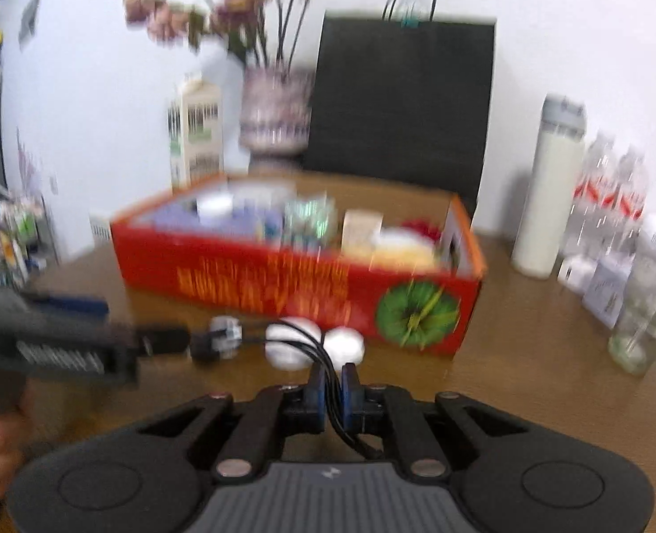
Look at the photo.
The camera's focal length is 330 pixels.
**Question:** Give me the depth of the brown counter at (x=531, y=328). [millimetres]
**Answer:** About 268mm

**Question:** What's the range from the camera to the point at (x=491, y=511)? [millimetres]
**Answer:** About 38mm

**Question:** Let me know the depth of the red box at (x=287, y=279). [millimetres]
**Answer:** About 232mm

